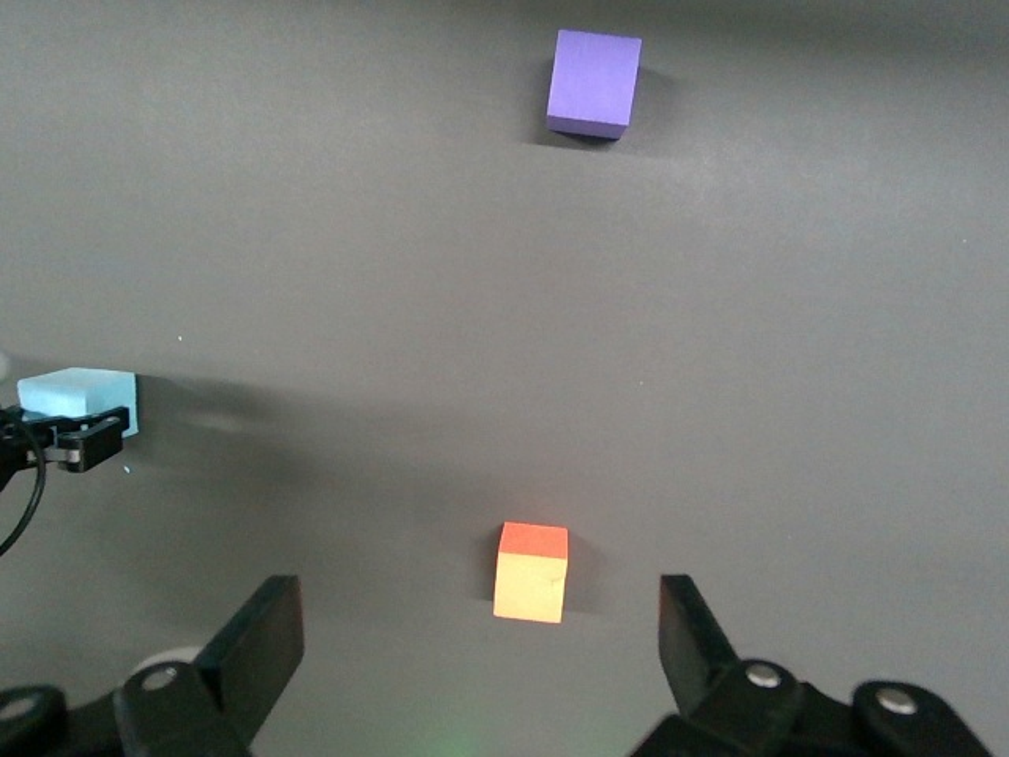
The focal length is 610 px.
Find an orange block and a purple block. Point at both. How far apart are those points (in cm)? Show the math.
Orange block: at (530, 573), depth ≈ 53.0 cm
Purple block: at (595, 82), depth ≈ 44.5 cm
Difference in the image plane ≈ 38.8 cm
Depth difference = 53.0 - 44.5 = 8.5 cm
Distance = √(difference in the image plane² + depth difference²) = √(38.8² + 8.5²) = 39.7 cm
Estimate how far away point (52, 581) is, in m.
0.63
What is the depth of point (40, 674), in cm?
65.5
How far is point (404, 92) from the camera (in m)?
0.51
